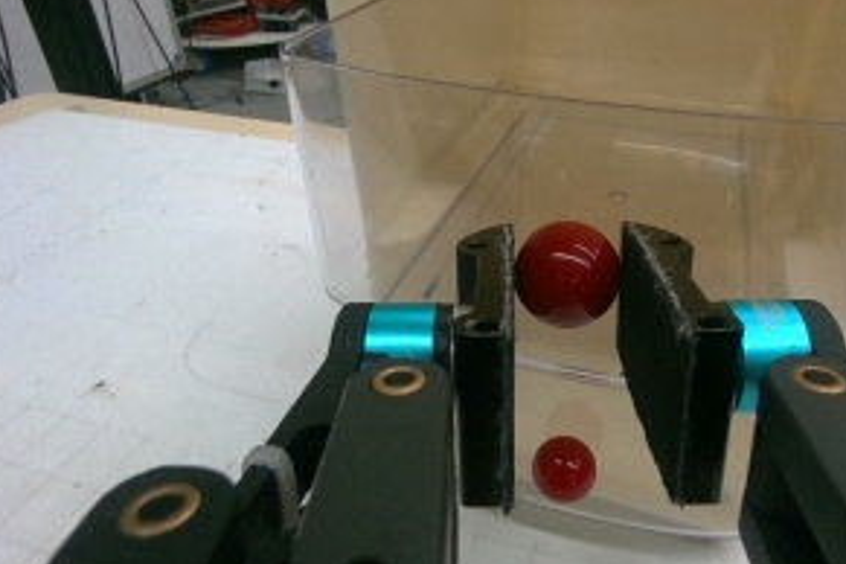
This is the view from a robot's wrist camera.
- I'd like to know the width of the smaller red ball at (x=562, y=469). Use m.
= 0.016
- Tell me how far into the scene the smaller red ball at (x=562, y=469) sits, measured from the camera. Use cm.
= 16.4
